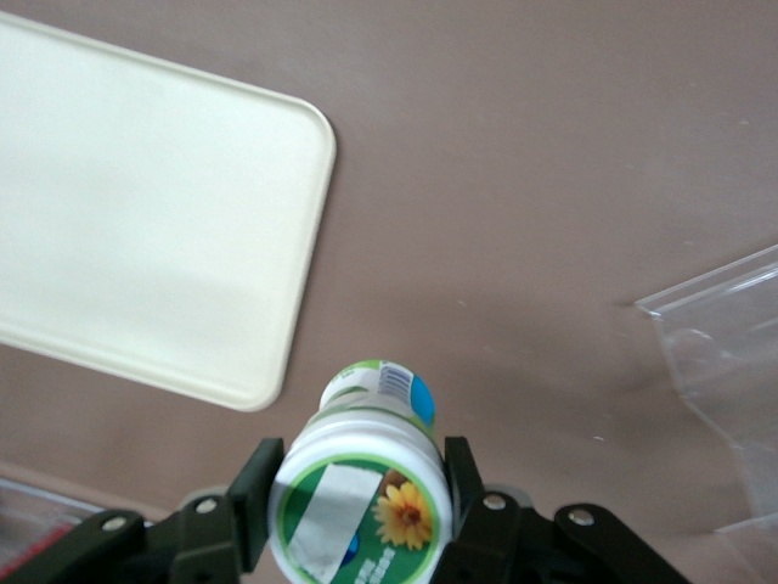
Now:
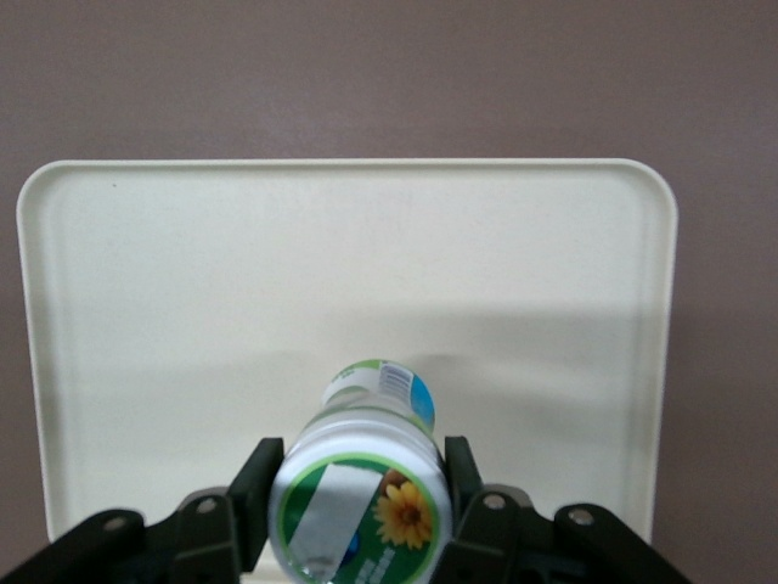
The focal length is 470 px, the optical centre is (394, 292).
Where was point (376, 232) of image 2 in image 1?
[133, 110]
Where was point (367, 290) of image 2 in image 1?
[121, 151]
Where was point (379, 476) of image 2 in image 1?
moved
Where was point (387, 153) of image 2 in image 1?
[151, 52]
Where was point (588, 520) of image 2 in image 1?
on the gripper
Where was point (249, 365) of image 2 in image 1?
[28, 185]
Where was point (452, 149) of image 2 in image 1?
[198, 62]
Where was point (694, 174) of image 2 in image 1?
[364, 129]
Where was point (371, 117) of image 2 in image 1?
[143, 21]
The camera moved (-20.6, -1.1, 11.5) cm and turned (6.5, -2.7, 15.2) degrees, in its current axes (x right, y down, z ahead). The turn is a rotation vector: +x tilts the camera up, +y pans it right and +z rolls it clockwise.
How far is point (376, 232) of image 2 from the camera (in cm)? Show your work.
Match in image 1: (133, 110)
Lens distortion: small
Without the rotation = (133, 110) rotated by (-6.5, 2.7, -15.2) degrees = (138, 239)
Disparity in x = 138 - 376 = -238 px
Pixels from centre = 138 - 394 = -256 px
Depth = (focal length * move right - pixels from centre * move ahead) / disparity = (470 * (-20.6) - (-256) * 11.5) / (-238) = (-9682 - (-2944)) / (-238) = -6738 / (-238) = 28.3 cm
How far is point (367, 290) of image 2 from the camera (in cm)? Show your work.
Match in image 1: (121, 151)
Lens distortion: small
Without the rotation = (121, 151) rotated by (-6.5, 2.7, -15.2) degrees = (135, 279)
Disparity in x = 135 - 367 = -232 px
Pixels from centre = 135 - 394 = -259 px
Depth = (focal length * move right - pixels from centre * move ahead) / disparity = (470 * (-20.6) - (-259) * 11.5) / (-232) = (-9682 - (-2978.5)) / (-232) = -6703.5 / (-232) = 28.9 cm
